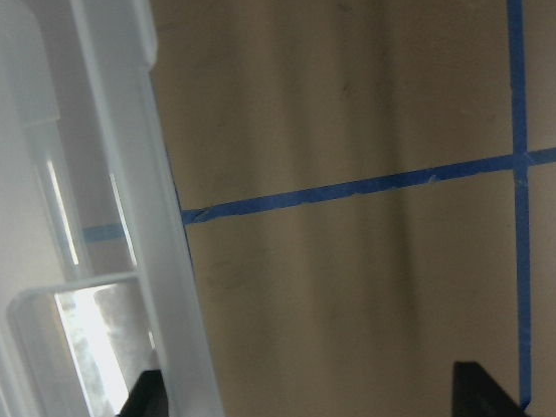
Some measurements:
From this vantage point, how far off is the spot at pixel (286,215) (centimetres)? 31.7 cm
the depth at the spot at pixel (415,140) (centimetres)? 31.0 cm
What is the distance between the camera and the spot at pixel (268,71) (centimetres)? 29.4 cm
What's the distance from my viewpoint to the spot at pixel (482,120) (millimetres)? 309 mm
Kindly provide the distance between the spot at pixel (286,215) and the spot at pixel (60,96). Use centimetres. 16.1 cm
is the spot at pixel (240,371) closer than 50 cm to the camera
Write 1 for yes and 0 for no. 1
